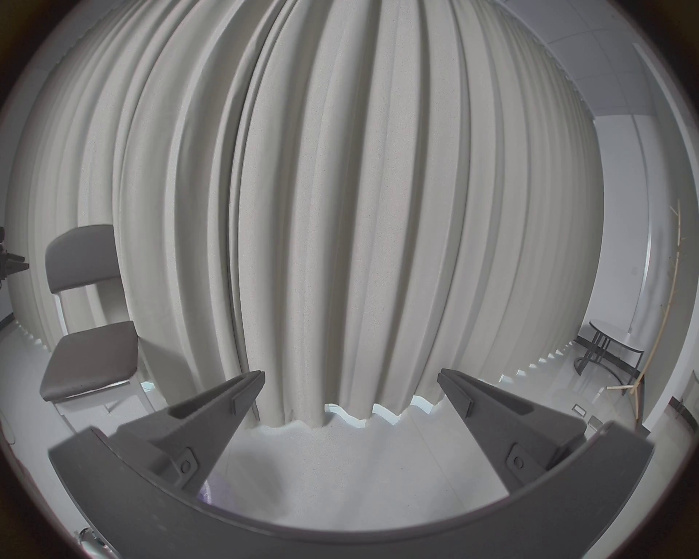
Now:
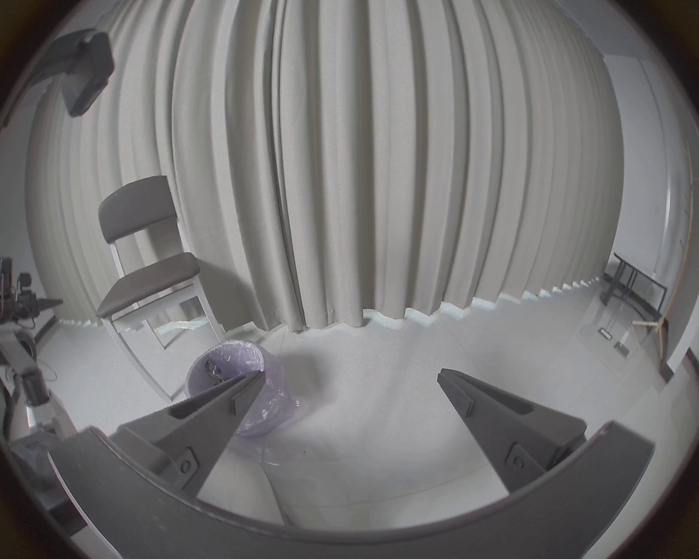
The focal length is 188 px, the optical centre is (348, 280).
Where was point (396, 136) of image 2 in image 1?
[383, 231]
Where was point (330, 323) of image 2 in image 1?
[286, 421]
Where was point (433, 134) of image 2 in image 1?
[426, 230]
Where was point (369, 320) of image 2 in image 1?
[331, 417]
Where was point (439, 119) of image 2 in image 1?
[437, 212]
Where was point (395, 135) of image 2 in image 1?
[381, 230]
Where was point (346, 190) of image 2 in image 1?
[312, 298]
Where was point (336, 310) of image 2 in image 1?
[294, 408]
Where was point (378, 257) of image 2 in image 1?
[346, 361]
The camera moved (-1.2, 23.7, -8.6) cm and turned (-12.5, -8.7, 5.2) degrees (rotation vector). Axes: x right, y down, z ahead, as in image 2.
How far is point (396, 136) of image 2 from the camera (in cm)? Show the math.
In image 1: (383, 231)
Lens distortion: too large to triangulate
Depth by eye ≈ 52.9 cm
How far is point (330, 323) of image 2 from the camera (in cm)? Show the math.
In image 1: (286, 421)
Lens distortion: too large to triangulate
Depth by eye ≈ 87.8 cm
